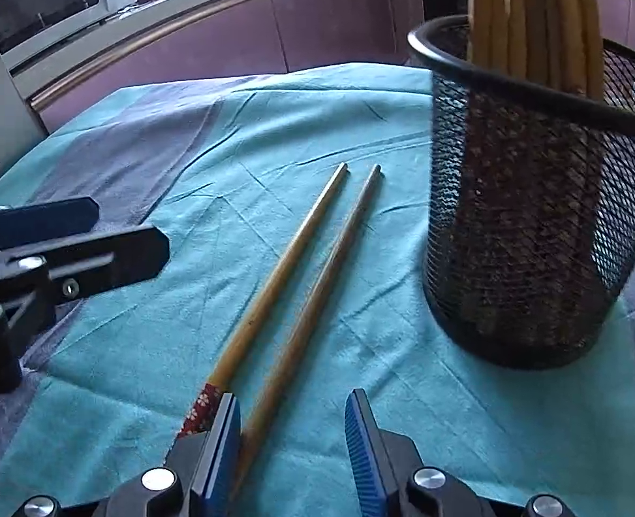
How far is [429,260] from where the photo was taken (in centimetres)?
15.3

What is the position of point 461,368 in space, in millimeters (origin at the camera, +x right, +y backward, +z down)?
(52, -132, 38)

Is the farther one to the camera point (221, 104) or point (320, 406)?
point (221, 104)

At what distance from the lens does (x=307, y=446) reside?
12.1cm

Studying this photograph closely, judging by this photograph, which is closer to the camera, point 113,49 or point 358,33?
point 113,49

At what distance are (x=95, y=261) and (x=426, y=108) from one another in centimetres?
23.0

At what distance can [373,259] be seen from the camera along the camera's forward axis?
0.175m

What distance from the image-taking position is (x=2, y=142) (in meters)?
0.395

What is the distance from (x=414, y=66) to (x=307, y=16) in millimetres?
1312

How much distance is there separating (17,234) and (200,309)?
9.5 centimetres

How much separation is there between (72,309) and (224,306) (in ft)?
0.295

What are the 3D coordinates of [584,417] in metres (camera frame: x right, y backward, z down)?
(0.095, -0.109, 0.052)

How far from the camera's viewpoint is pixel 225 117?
0.288 meters

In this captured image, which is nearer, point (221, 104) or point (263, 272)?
point (263, 272)

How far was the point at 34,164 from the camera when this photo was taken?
0.338 m

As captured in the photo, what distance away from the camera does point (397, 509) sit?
2.70 inches

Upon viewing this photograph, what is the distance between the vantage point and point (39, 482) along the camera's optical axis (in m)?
0.115

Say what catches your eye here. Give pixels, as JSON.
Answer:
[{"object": "black mesh holder", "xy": [549, 221]}]
